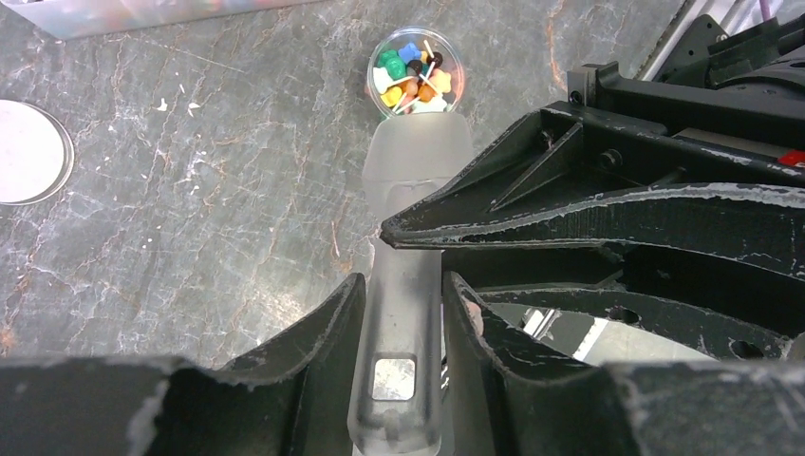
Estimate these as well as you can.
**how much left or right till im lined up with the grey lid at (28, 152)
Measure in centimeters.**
30.4cm left

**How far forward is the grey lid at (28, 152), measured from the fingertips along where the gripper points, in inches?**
7.0in

